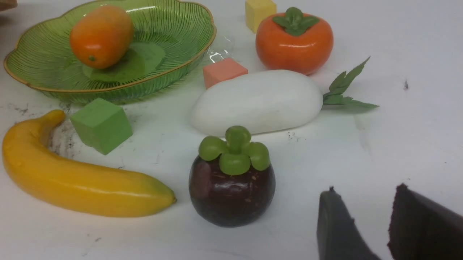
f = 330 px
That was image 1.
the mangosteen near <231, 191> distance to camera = 9 inches
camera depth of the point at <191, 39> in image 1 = 18 inches
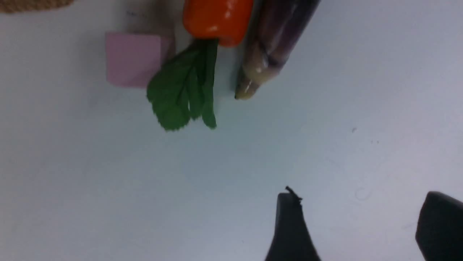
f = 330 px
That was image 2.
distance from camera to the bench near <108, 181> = 10 inches
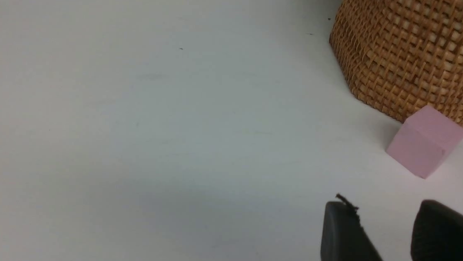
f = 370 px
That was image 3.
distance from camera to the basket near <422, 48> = 11 inches
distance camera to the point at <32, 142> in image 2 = 10 inches
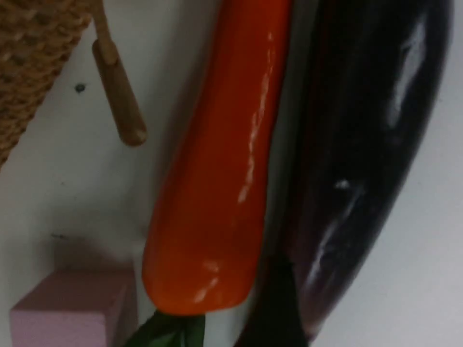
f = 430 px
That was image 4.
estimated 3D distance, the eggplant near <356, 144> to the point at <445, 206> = 2 inches
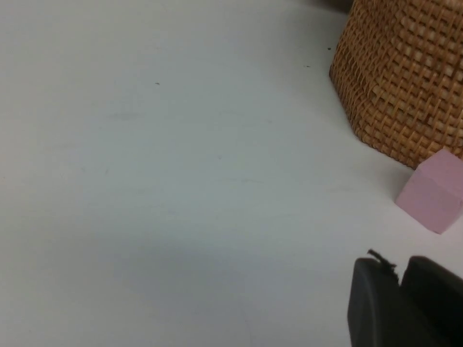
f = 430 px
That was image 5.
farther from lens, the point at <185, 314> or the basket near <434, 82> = the basket near <434, 82>
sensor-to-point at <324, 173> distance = 12 inches
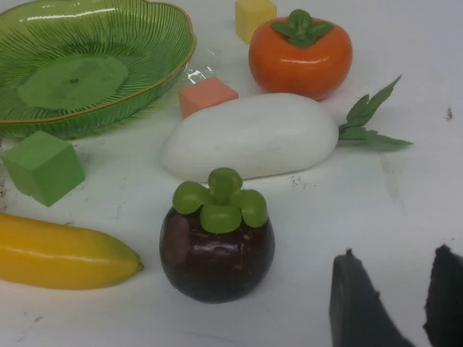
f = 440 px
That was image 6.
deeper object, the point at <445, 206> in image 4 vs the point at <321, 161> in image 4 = the point at <445, 206> in image 4
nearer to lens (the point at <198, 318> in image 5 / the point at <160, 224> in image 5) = the point at <198, 318> in image 5
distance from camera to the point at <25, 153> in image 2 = 10 inches
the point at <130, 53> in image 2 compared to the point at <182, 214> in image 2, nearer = the point at <130, 53> in image 2
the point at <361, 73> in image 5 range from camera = 13 inches
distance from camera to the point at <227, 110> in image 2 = 10 inches
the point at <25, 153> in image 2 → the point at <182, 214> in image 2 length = 5 inches
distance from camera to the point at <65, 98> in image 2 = 10 inches
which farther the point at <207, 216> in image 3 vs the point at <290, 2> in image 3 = the point at <290, 2> in image 3
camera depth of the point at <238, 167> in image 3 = 10 inches
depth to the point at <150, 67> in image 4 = 7 inches
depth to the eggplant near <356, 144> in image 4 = 5 inches
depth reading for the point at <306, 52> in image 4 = 6 inches
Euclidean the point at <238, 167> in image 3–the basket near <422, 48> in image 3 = 7 inches
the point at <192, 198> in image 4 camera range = 6 inches
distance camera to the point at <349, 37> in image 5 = 14 inches
